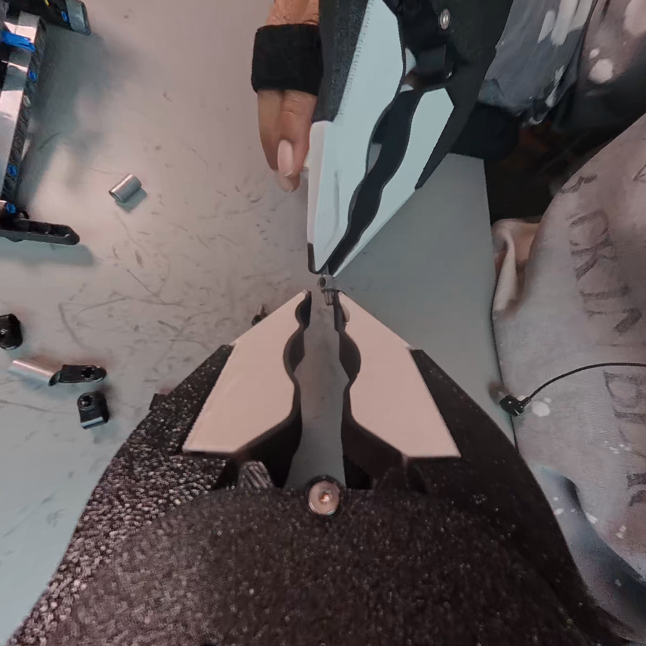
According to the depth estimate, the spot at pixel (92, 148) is 159 millimetres from the camera.
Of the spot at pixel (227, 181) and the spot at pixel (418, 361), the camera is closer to the spot at pixel (418, 361).
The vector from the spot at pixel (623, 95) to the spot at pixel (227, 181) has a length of 347 millimetres.
